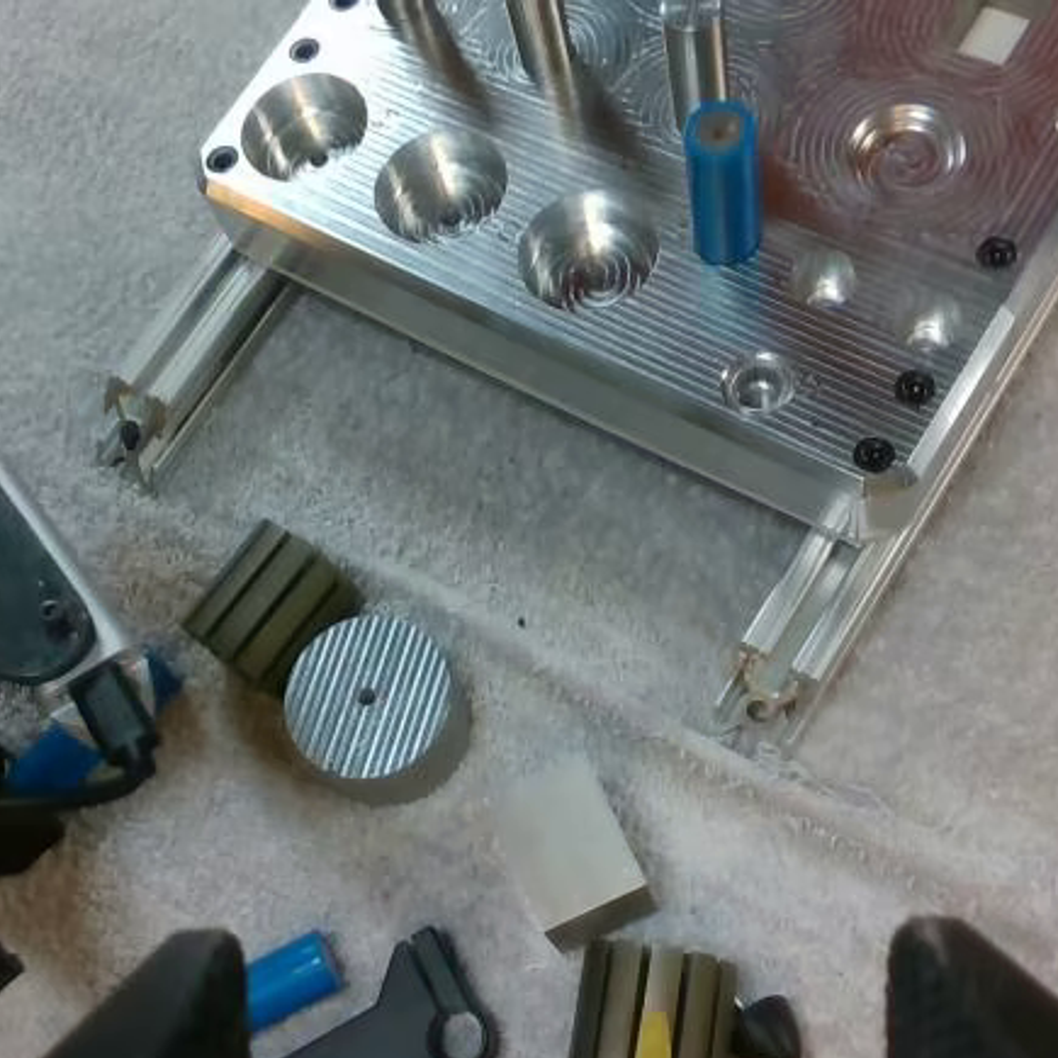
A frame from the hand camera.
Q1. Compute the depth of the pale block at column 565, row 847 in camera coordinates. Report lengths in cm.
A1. 38.6 centimeters or so.

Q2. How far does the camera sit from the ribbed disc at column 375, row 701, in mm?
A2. 418 millimeters or so.

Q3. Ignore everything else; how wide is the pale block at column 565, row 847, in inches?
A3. Best guess: 1.2 inches.

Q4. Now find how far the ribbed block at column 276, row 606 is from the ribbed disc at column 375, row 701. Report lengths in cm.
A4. 4.2 centimeters

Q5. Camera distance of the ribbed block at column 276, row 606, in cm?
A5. Estimated at 43.0 centimeters.

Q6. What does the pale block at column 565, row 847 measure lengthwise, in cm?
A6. Roughly 4.6 centimeters at its longest.

